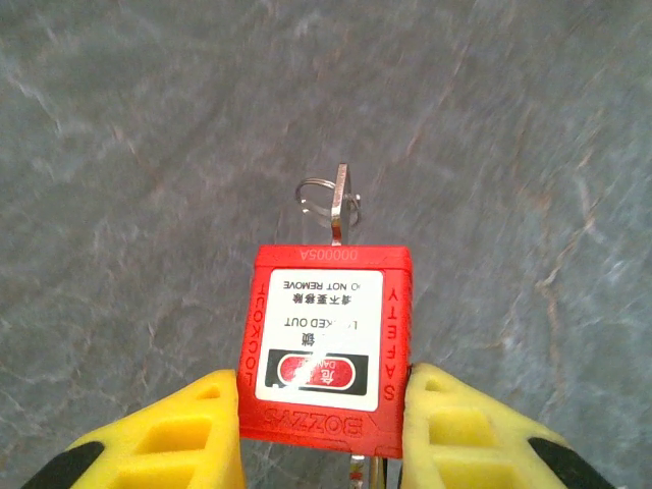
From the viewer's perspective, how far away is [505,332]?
16.9 centimetres

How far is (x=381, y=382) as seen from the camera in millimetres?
83

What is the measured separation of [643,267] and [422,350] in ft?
0.413

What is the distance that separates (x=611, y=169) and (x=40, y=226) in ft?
0.926

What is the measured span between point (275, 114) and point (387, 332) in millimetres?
147

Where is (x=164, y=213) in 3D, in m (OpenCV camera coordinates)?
(-0.066, -0.014, 0.169)

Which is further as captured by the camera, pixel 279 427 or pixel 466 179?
pixel 466 179

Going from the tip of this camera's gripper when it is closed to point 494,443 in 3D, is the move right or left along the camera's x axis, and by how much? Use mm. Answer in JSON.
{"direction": "right", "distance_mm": 26}

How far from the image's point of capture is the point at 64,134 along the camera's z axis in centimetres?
17.8

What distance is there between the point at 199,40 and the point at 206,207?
0.104m

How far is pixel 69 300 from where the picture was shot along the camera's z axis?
149 mm

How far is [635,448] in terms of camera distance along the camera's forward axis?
156 millimetres

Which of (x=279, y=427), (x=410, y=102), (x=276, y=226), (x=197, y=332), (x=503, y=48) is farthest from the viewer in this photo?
(x=503, y=48)

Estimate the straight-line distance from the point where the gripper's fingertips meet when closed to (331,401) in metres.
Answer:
0.010

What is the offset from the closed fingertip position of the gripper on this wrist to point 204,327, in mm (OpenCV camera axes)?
(-46, -3, 59)

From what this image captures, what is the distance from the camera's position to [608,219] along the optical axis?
0.204 metres

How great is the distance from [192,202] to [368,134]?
3.68 inches

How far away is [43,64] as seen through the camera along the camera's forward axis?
0.633 feet

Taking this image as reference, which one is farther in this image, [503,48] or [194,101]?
[503,48]

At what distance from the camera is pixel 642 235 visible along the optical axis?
203 millimetres

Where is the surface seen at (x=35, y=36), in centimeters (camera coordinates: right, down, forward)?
(-14.4, -10.5, 20.0)

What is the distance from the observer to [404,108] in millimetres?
216

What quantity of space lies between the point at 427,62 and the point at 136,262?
7.60 inches

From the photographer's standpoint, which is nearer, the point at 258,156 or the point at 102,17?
the point at 258,156

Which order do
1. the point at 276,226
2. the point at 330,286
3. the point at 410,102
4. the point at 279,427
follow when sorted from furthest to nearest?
1. the point at 410,102
2. the point at 276,226
3. the point at 330,286
4. the point at 279,427

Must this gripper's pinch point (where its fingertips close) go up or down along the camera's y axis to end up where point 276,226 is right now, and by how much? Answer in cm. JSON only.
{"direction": "up", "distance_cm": 4.3}

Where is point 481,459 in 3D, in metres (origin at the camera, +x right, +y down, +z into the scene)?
(0.023, 0.031, 0.057)
